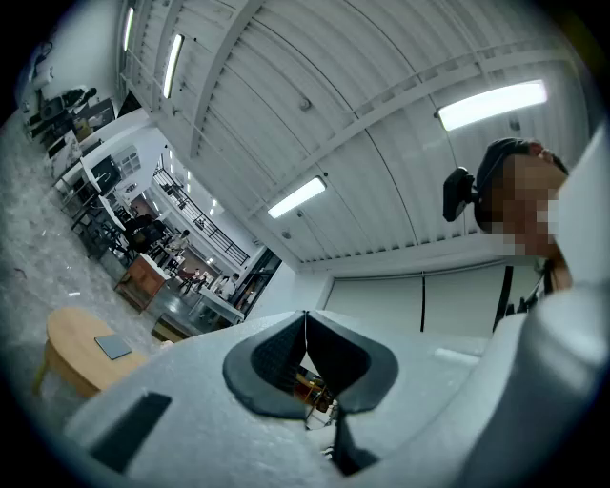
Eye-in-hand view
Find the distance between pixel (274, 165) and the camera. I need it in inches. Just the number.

76.7

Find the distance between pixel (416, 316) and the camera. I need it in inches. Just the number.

57.8

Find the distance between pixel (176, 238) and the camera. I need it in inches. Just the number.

136.7

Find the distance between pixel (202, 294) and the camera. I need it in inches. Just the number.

107.3

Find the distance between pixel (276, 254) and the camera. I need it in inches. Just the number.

138.4

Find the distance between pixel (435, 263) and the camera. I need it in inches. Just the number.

62.3

